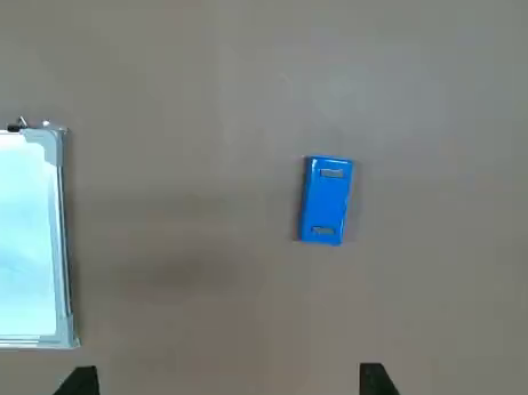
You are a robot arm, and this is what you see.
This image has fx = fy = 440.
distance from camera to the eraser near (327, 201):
54.9 cm.
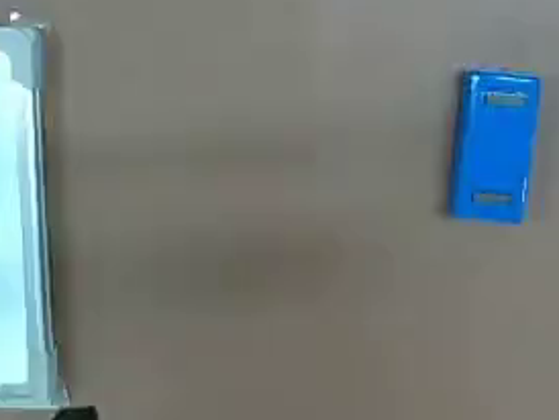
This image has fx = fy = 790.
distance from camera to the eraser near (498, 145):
56.7 cm.
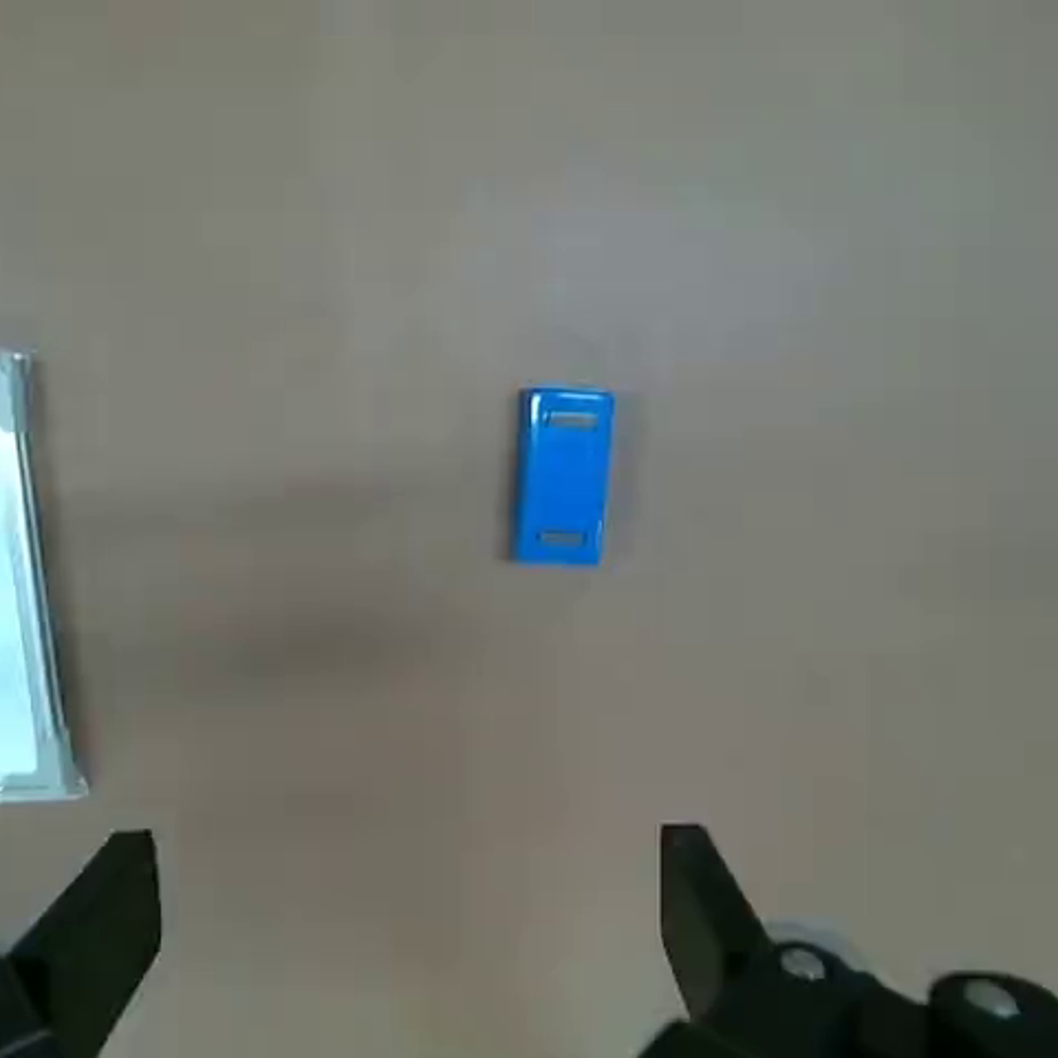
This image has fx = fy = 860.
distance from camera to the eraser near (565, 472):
51.9 cm.
